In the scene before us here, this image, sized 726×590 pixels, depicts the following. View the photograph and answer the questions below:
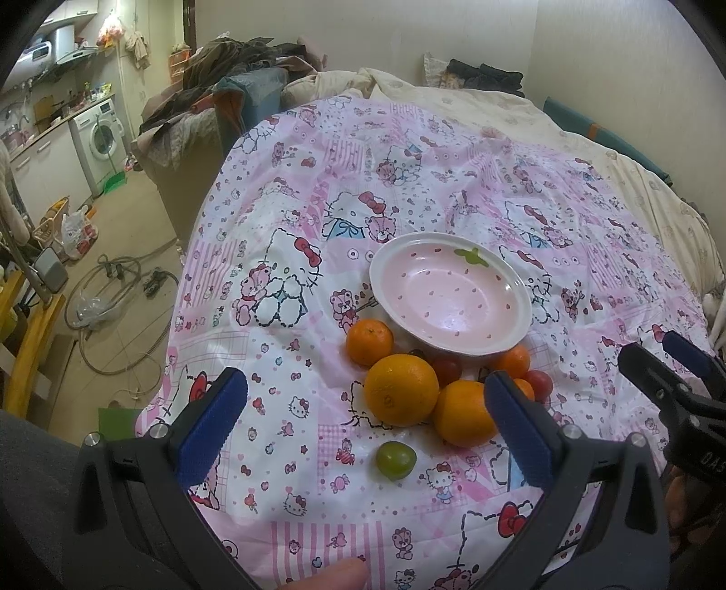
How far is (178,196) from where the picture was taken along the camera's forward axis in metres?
0.72

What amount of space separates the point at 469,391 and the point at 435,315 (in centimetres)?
11.2

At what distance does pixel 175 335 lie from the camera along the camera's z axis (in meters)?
0.28

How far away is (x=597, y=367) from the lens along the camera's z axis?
9.49 inches

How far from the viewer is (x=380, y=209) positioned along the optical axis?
1.369 ft

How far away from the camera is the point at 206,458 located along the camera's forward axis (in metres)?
0.07

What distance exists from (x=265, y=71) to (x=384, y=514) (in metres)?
0.83

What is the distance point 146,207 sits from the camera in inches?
50.02

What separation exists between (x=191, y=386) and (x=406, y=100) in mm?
950

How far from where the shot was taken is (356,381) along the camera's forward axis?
9.69 inches

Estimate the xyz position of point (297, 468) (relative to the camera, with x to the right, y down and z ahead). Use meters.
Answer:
(-0.051, 0.134, 0.177)

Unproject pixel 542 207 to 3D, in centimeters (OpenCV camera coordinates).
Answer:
(36.6, -17.2, 47.4)

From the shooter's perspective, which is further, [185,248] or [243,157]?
[185,248]

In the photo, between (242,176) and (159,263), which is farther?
(159,263)

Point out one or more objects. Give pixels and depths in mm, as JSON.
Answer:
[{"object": "bed quilt", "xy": [454, 182], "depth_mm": 491}, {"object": "green grape", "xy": [396, 459], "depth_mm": 183}, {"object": "empty plate", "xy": [513, 336], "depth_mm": 263}, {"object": "bedspread", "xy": [291, 282], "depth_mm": 289}]

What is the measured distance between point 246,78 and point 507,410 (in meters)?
0.60

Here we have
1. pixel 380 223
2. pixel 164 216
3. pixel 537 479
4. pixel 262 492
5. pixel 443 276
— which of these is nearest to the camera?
pixel 537 479

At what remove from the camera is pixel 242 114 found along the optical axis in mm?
405
